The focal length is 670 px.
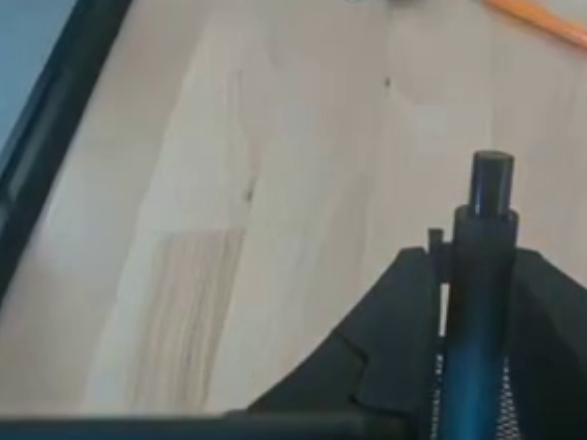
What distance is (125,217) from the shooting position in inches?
11.25

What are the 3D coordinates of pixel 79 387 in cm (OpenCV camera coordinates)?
(-7.1, 5.6, 25.0)

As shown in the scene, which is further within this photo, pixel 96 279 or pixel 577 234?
pixel 96 279

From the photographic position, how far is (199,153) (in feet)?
0.961

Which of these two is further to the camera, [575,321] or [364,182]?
[364,182]

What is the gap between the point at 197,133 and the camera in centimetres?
30.0

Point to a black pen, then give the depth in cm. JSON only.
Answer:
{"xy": [488, 191], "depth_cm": 10.1}

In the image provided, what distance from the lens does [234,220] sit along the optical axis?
0.884 ft

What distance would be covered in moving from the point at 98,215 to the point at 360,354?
0.233 m

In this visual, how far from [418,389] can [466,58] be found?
0.237m

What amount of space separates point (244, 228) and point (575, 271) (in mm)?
123

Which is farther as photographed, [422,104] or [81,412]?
[422,104]

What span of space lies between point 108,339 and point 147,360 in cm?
1.9

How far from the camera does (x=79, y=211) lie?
294 millimetres

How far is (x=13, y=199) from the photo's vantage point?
300mm

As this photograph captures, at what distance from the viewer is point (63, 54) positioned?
0.344 metres

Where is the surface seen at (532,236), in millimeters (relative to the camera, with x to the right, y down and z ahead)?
(84, 6, 229)

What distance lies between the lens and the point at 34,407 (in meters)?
0.251
